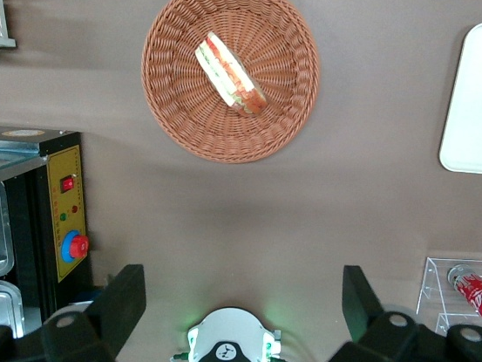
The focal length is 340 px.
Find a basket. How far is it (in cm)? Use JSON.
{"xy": [177, 113], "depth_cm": 60.2}
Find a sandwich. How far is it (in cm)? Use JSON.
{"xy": [232, 75], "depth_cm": 50.5}
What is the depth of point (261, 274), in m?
0.71
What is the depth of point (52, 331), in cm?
10.0
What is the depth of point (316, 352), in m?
0.76
